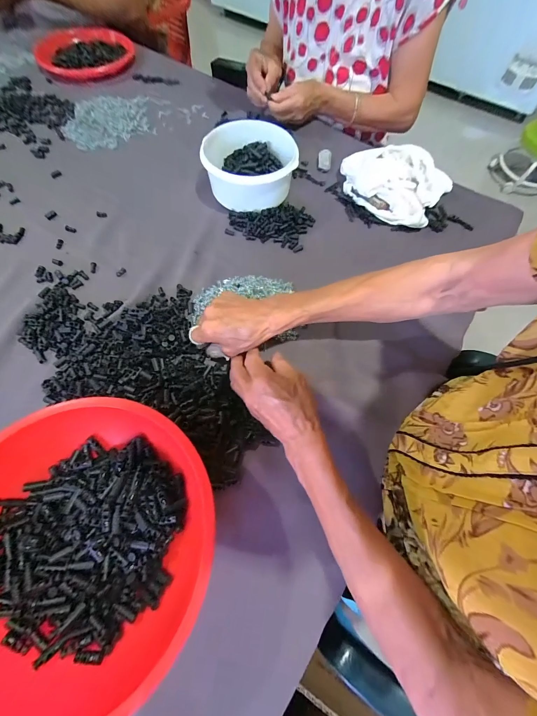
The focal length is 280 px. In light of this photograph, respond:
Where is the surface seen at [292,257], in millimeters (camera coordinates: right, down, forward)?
(43, -178, 487)

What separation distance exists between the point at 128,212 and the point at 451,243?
0.598 m

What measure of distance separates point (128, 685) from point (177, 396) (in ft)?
0.822

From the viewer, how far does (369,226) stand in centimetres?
51.5

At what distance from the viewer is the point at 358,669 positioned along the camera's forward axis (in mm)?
286

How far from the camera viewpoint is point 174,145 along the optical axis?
22.58 inches

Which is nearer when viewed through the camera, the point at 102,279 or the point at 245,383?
the point at 245,383

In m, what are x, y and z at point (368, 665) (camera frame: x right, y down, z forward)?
(0.105, 0.321, 0.287)

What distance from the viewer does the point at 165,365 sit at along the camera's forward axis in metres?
0.369

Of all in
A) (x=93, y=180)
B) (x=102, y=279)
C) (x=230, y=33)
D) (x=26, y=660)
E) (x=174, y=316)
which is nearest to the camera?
(x=26, y=660)

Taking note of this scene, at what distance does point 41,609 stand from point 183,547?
13.2 centimetres

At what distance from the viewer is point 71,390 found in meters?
0.353

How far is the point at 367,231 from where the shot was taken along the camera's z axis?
514 millimetres

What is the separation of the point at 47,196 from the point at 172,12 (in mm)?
1028

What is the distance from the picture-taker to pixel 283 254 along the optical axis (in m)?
0.484

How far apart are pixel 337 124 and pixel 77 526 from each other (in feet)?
2.852

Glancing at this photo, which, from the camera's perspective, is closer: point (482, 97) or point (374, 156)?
point (374, 156)

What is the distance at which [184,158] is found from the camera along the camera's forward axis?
22.01 inches

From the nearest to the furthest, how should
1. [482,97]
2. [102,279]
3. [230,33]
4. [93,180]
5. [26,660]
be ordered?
1. [26,660]
2. [102,279]
3. [93,180]
4. [482,97]
5. [230,33]

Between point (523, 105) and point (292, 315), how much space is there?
7.646 ft

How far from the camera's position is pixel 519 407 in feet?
0.789

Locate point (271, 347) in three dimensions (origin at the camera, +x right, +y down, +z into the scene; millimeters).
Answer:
(4, -15, 399)

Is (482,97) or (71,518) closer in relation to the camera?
(71,518)
